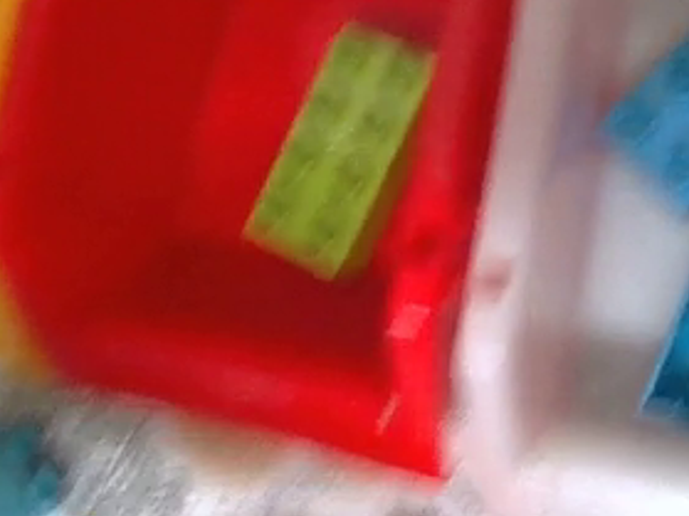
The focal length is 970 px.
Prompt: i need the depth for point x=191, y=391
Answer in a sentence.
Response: From the lens, point x=191, y=391 is about 25.9 centimetres away.

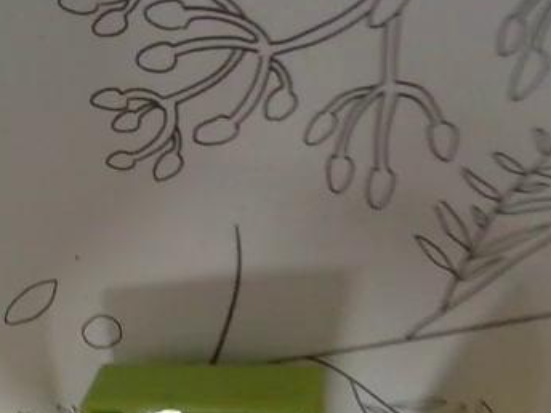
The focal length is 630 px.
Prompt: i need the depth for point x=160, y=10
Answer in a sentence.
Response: From the lens, point x=160, y=10 is about 7.4 centimetres away.

